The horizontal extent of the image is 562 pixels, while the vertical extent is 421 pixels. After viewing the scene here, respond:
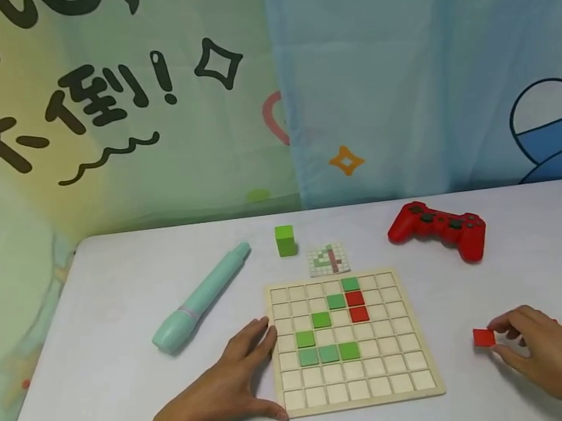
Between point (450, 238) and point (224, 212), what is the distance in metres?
0.42

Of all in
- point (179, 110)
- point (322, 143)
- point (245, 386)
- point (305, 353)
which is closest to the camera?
point (245, 386)

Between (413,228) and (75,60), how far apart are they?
579 mm

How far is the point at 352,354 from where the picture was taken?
1.718ft

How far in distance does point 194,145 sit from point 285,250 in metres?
0.25

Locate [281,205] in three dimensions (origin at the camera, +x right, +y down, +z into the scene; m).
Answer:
(0.002, -0.011, 0.765)

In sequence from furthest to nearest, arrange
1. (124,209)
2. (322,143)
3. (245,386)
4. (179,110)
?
(124,209)
(322,143)
(179,110)
(245,386)

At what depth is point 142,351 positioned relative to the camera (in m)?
0.56

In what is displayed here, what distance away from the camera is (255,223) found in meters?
0.74

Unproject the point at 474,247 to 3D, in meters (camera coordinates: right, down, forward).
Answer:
(0.314, 0.068, 0.610)

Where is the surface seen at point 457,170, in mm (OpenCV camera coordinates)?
(351, -87, 755)

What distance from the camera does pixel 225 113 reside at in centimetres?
59.6

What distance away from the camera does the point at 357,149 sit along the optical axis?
0.66 m

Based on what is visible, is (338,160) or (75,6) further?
(338,160)

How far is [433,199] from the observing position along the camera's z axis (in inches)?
26.85

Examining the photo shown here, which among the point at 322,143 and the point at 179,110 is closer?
the point at 179,110

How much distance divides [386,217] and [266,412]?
43.6 cm

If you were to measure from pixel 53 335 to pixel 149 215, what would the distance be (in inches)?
10.93

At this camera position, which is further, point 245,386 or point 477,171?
point 477,171

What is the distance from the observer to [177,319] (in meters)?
0.56

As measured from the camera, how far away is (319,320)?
0.57 meters

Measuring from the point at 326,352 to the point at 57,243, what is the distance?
1.643ft

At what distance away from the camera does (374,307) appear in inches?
22.53
